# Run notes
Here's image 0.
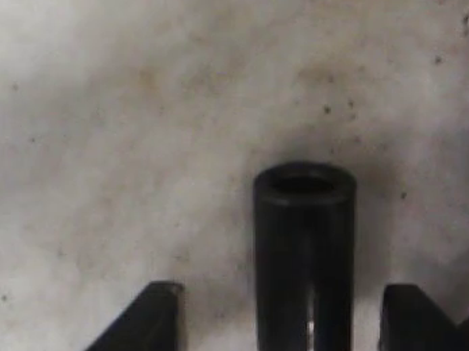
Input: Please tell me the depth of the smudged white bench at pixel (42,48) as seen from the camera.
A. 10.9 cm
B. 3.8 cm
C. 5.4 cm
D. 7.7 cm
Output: A
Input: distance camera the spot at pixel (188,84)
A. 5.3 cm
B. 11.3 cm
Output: B
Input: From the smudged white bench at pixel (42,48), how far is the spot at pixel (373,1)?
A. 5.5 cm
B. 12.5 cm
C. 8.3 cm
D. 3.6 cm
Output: A
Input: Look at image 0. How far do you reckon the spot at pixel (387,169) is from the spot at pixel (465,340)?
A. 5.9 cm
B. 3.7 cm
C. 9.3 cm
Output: B
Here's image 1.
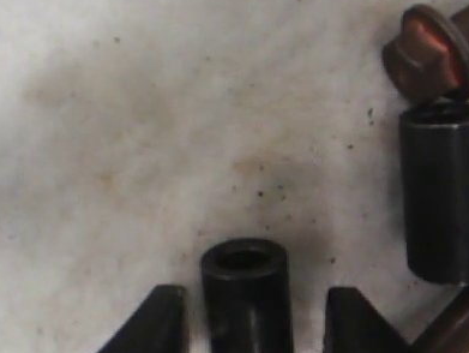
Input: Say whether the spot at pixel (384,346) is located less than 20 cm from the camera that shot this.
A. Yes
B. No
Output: A
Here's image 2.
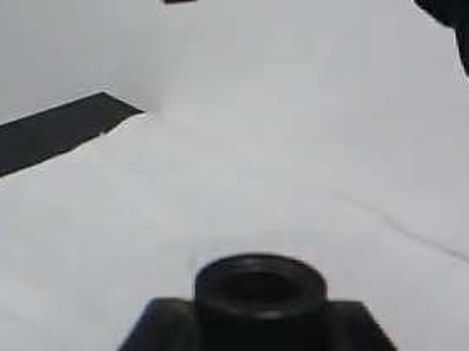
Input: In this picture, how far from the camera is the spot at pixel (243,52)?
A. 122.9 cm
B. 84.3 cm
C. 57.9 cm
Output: B
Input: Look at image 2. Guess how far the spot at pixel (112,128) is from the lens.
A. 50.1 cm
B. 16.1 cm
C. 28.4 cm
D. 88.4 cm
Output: D
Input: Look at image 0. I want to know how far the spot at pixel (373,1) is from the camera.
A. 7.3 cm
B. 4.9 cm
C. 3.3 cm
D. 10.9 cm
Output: D
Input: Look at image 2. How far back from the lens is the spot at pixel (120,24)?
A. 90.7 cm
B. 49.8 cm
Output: A
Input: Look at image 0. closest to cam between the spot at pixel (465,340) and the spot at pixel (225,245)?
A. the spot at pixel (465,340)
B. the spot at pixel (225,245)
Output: A
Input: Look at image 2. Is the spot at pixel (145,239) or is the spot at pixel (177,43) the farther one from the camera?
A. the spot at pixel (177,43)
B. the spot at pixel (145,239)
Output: A
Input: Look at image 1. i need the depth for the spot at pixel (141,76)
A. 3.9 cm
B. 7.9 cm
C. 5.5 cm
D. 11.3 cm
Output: D
